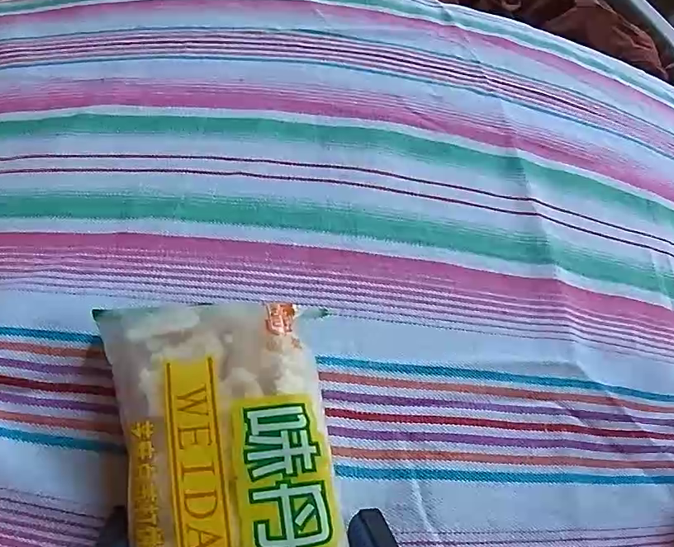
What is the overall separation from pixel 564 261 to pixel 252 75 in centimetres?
14.9

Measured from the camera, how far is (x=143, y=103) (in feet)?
0.635

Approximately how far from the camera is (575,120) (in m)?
0.244

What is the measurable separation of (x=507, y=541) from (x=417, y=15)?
277 mm

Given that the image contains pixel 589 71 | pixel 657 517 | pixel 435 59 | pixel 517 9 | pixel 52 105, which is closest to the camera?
pixel 657 517

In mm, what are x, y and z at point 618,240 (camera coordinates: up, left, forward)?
(21, -122, 197)

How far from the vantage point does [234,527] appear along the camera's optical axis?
0.090m

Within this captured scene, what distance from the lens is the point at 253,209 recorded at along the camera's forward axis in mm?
167

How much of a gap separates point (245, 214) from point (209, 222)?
12 millimetres

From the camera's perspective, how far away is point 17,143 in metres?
0.173

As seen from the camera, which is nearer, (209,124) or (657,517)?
(657,517)

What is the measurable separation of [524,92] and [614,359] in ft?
0.496

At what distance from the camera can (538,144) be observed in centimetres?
22.2

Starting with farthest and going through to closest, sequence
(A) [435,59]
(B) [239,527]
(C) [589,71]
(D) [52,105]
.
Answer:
(C) [589,71] > (A) [435,59] > (D) [52,105] > (B) [239,527]

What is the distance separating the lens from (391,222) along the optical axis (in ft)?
0.571

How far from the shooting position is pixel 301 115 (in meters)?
0.201

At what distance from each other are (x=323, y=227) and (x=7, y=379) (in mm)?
108

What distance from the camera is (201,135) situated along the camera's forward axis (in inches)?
7.29

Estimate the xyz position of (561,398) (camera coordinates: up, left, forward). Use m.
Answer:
(-0.035, -0.072, 0.147)

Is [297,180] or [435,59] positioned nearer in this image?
[297,180]

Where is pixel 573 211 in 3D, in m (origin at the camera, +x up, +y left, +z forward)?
(0.031, -0.101, 0.200)

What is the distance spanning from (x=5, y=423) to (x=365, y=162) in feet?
0.493

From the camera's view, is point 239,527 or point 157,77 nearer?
point 239,527
